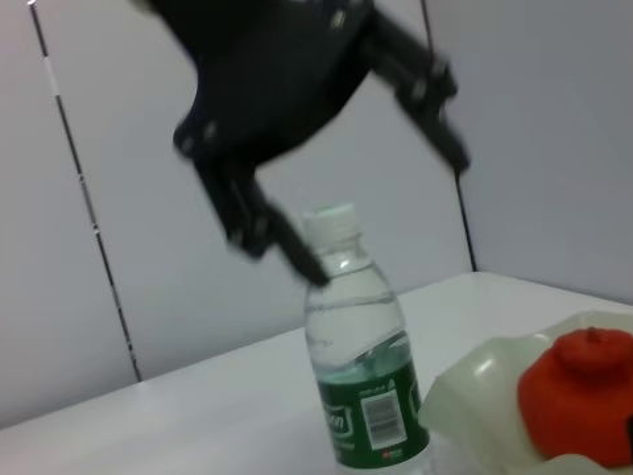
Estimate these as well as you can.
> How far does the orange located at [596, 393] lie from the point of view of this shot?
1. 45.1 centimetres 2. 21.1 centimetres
1
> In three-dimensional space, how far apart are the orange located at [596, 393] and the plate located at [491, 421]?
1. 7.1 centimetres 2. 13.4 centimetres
1
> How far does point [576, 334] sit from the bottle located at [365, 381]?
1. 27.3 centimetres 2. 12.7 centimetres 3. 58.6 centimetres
2
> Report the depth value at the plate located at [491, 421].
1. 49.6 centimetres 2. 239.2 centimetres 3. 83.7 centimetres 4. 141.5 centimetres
1
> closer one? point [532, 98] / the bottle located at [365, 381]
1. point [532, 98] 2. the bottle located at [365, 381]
2
